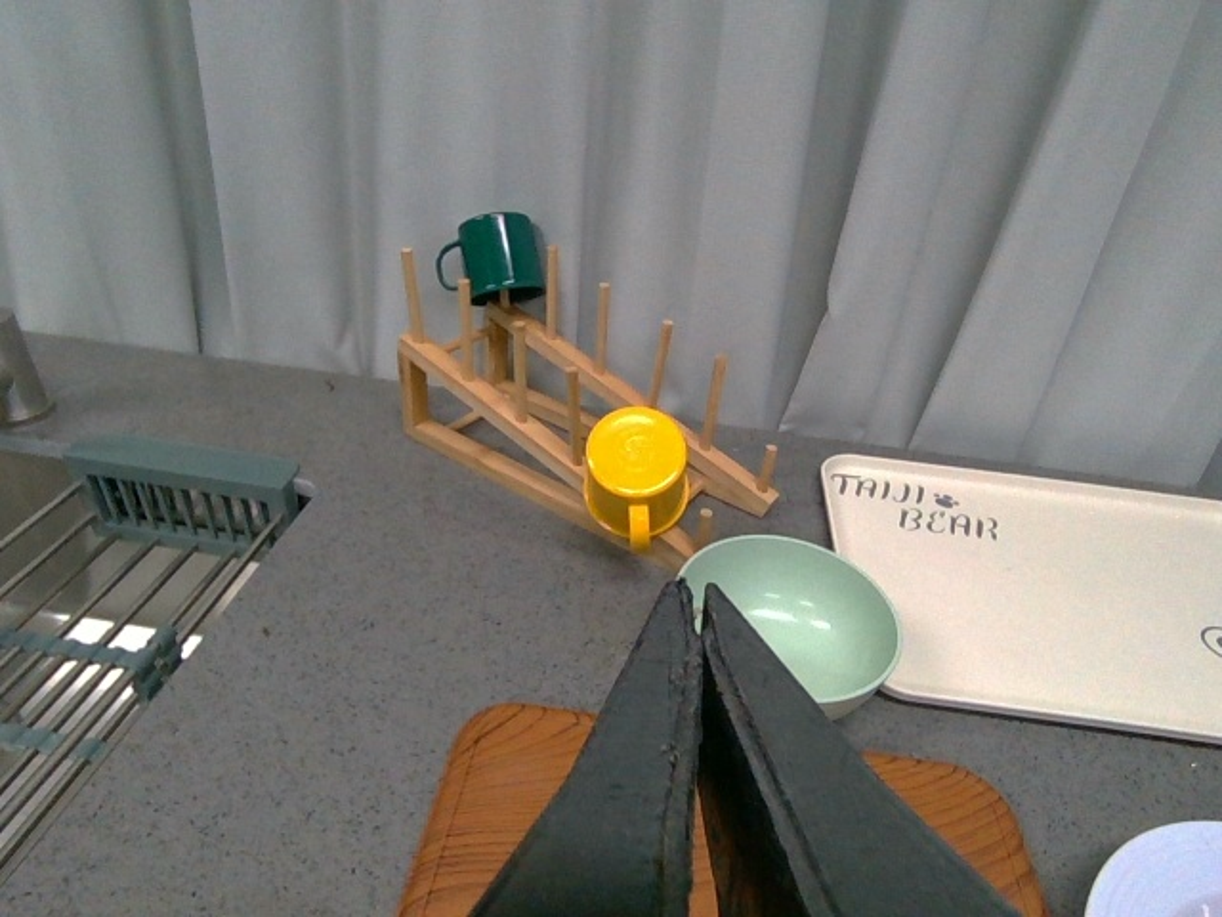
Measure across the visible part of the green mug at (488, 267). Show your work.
Real size ≈ 7.2 cm
Edge pixels: (484, 215), (492, 299)
Size in pixels = sqrt((492 - 484)^2 + (299 - 215)^2) = 84 px
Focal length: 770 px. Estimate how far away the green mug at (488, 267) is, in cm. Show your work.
Distance = focal length * real size / size in pixels = 770 * 7.2 / 84 = 66.0 cm
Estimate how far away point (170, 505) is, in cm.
66.6
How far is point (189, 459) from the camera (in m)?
0.645
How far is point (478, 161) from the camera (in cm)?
66.1
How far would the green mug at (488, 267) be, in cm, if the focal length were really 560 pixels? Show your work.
Distance = focal length * real size / size in pixels = 560 * 7.2 / 84 = 48.0 cm
